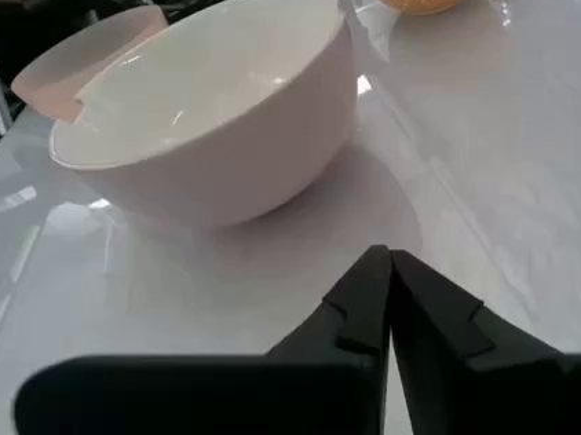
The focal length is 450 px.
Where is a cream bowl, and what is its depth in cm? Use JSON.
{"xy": [209, 103], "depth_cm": 34.3}
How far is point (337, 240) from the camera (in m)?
0.257
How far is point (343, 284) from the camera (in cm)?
8.2
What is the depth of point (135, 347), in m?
0.247
